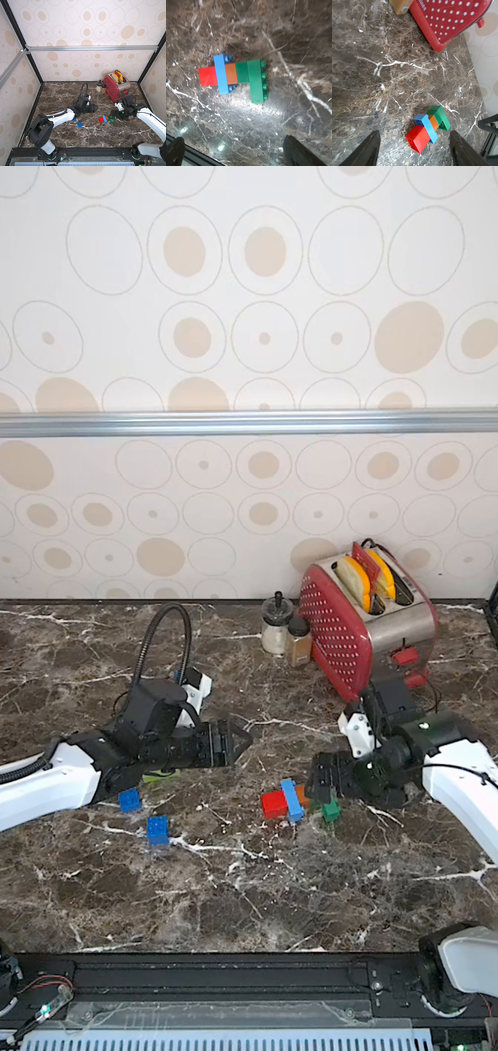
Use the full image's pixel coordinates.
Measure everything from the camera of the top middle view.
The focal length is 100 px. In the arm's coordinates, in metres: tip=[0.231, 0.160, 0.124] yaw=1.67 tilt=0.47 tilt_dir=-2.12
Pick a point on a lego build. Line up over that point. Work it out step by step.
Lego build: at (231, 74)
Where the gripper would land: (257, 100)
Error right in the picture: about -0.038 m
Error up in the picture: about 0.049 m
Picture right, in the arm's axes = (cos(yaw), sin(yaw)) = (cos(1.67), sin(1.67)) = (-0.099, 0.995)
Picture up, in the arm's axes = (-sin(yaw), cos(yaw)) = (-0.995, -0.099)
Move = error right * picture right + error up * picture up = -0.038 * (-0.099, 0.995) + 0.049 * (-0.995, -0.099) = (-0.045, -0.043) m
Target = tip + move = (0.231, 0.160) + (-0.045, -0.043) = (0.186, 0.117) m
Distance to move = sqrt((-0.045)^2 + (-0.043)^2) = 0.062 m
Lined up to begin with (within 0.02 m)? 0.062 >= 0.02, so no
